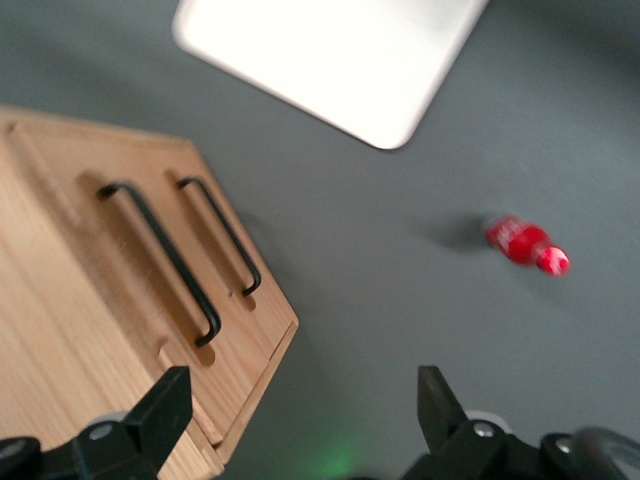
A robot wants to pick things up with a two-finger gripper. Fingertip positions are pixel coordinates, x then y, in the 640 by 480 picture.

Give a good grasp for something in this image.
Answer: [[542, 227], [549, 285]]

